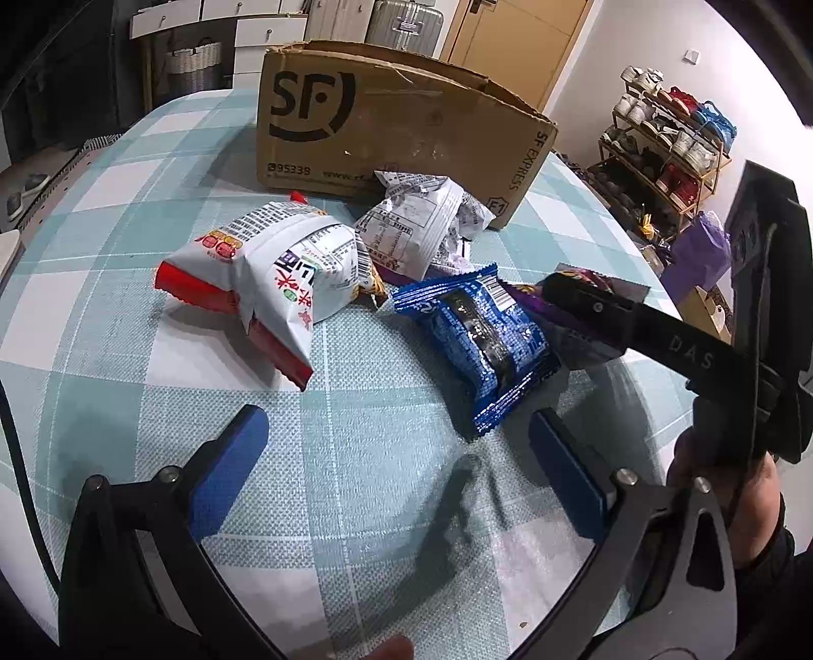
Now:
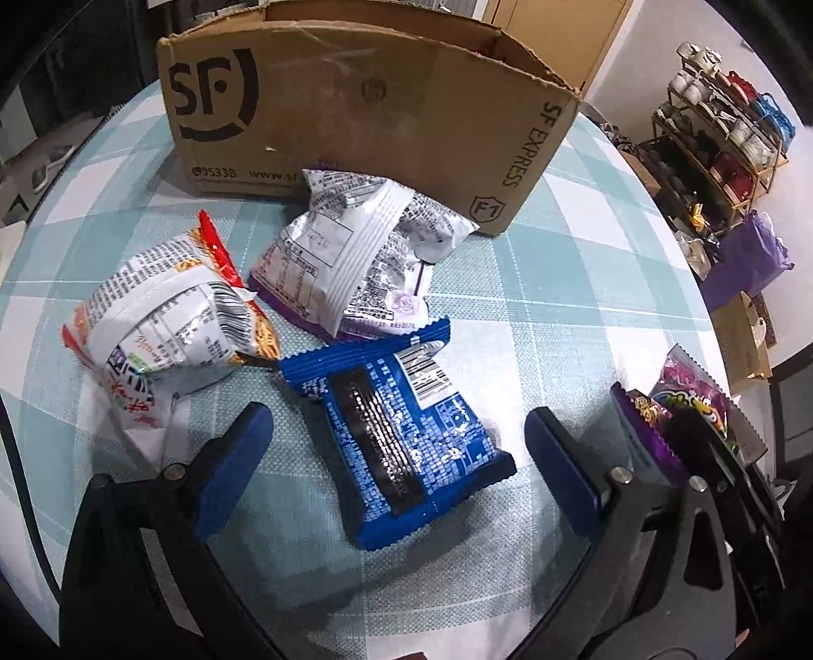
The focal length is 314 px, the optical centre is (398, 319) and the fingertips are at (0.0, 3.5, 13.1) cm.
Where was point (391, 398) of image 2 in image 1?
[481, 303]
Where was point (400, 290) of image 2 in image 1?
[455, 253]
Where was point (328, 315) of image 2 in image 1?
[419, 262]
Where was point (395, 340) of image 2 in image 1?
[470, 274]
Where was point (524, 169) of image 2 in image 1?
[522, 177]
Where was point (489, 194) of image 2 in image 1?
[498, 195]
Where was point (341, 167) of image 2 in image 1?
[401, 172]
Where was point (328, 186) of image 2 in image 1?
[403, 180]
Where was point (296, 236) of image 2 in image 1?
[390, 209]
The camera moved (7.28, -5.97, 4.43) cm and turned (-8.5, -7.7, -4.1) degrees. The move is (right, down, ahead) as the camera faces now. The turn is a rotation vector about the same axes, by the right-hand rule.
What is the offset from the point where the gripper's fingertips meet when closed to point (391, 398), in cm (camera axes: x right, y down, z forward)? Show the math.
Match in image 1: (481, 303)
Lens distortion: small
With the camera's turn undone = (481, 303) rotated by (8.5, 7.7, 4.1) degrees = (533, 262)
Parallax in x = 533 − 391 = 142 px
Pixels from centre = 533 − 398 = 135 px
Depth = (focal length × move right − pixels from centre × move ahead) / parallax = (314 × 7.28 − 135 × 4.43) / 142 = (2285.92 − 598.05) / 142 = 1687.87 / 142 = 11.9 cm
Right of the camera = (x − centre x) × depth / focal length = (391 − 398) × 11.9 / 314 = -0.3 cm
Down from the camera = (y − centre y) × depth / focal length = (398 − 319) × 11.9 / 314 = 3.0 cm
Offset = (right, down, depth) − fingertips = (-0.3, 3.0, 11.9) − (0.0, 3.5, 13.1) = (-0.3, -0.5, -1.2) cm
Would the fingertips close on that exact spot? yes
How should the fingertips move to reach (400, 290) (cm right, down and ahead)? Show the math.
Match in image 1: (455, 253)
Lens distortion: small
With the camera's turn undone = (455, 253) rotated by (8.5, 7.7, 4.1) degrees = (510, 205)
Parallax in x = 510 − 400 = 110 px
Pixels from centre = 510 − 398 = 112 px
Depth = (focal length × move right − pixels from centre × move ahead) / parallax = (314 × 7.28 − 112 × 4.43) / 110 = (2285.92 − 496.16) / 110 = 1789.76 / 110 = 16.3 cm
Right of the camera = (x − centre x) × depth / focal length = (400 − 398) × 16.3 / 314 = 0.1 cm
Down from the camera = (y − centre y) × depth / focal length = (290 − 319) × 16.3 / 314 = -1.5 cm
Offset = (right, down, depth) − fingertips = (0.1, -1.5, 16.3) − (0.0, 3.5, 13.1) = (0.1, -5.0, 3.2) cm
Would the fingertips close on that exact spot? no
